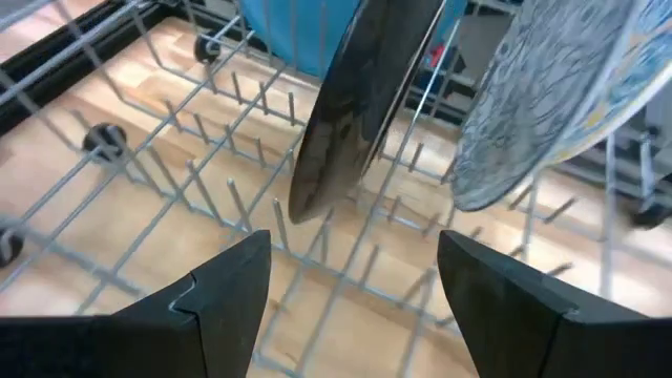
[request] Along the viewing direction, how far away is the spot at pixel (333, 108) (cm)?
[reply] 14.2cm.
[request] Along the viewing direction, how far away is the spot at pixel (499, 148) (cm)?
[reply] 25.7cm.
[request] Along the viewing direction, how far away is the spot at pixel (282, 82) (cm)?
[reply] 43.9cm.
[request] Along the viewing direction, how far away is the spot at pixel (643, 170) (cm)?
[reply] 35.1cm.
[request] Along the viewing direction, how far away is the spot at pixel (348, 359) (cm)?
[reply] 27.5cm.
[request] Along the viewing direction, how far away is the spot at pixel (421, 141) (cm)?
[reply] 39.6cm.
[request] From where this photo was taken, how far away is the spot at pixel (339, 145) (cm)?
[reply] 15.7cm.
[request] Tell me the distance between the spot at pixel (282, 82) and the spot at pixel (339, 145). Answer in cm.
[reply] 31.3cm.
